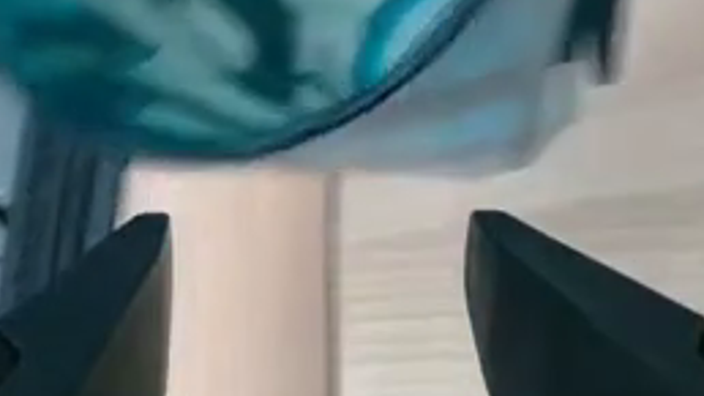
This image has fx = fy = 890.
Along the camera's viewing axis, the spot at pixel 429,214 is 35.7 centimeters out.
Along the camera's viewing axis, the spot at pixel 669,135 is 33.0 centimeters out.
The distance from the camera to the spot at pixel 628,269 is 31.9 centimeters.
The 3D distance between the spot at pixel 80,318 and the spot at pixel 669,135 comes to 29.1 centimeters.
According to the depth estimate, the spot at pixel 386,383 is 33.9 centimeters from the camera.
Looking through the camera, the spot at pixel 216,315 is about 43.4 centimeters away.
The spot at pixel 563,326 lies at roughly 8.5 centimeters from the camera.
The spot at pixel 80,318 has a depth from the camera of 7.5 centimeters.
